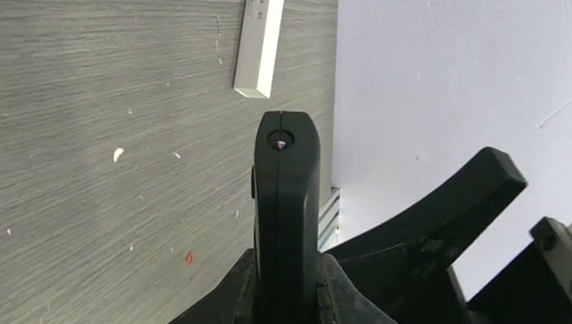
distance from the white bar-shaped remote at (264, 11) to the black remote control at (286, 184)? 14.4 in.
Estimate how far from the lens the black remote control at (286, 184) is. 3.5 in.
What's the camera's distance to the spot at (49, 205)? 9.7 in.
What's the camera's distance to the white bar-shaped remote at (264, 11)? 16.9 in.
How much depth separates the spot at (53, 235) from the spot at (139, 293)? 2.9 in.
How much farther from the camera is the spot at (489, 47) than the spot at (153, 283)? 14.3 in.
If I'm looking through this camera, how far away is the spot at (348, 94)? 30.7 in.
